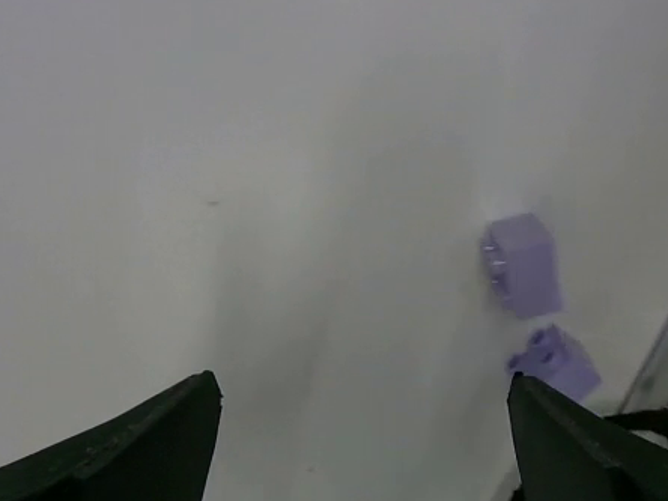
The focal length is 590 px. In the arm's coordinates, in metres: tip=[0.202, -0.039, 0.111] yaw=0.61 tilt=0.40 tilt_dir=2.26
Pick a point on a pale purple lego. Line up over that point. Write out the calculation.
Pale purple lego: at (515, 244)
Spot straight below the gripper: (379, 239)
Offset right in the image ≈ 0.052 m
Offset up in the image ≈ 0.006 m
Image right, in the arm's axes = (cos(yaw), sin(yaw)) = (cos(0.61), sin(0.61)) = (0.820, 0.573)
Image up, in the arm's axes = (-sin(yaw), cos(yaw)) = (-0.573, 0.820)
Move = offset right * image right + offset up * image up = 0.052 * (0.820, 0.573) + 0.006 * (-0.573, 0.820) = (0.039, 0.035) m
Target = tip + move = (0.202, -0.039) + (0.039, 0.035) = (0.241, -0.004) m
Length of the move = sqrt(0.039^2 + 0.035^2) = 0.052 m
Lined up to begin with (within 0.02 m)? 0.052 >= 0.02, so no
